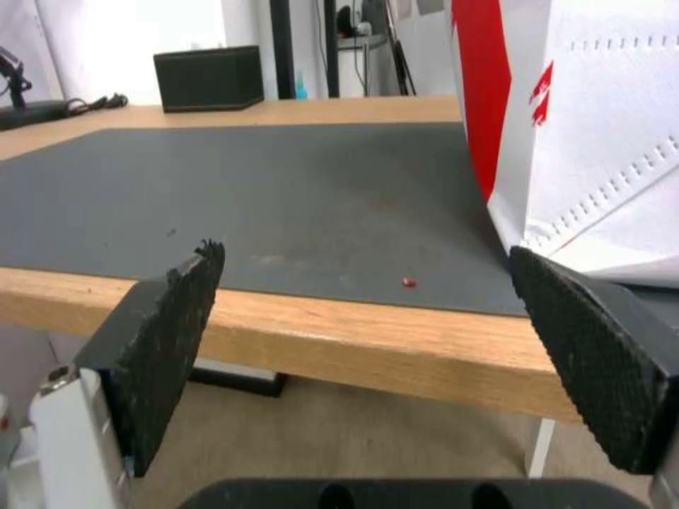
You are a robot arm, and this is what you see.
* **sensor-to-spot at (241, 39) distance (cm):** 92.2
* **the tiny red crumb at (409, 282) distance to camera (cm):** 24.2
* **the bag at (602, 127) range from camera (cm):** 19.1
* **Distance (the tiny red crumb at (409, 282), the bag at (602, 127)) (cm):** 12.9
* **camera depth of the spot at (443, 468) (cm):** 100.1
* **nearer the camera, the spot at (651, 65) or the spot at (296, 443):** spot at (651, 65)
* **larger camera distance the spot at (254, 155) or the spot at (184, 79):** spot at (184, 79)
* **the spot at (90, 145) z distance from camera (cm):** 60.1
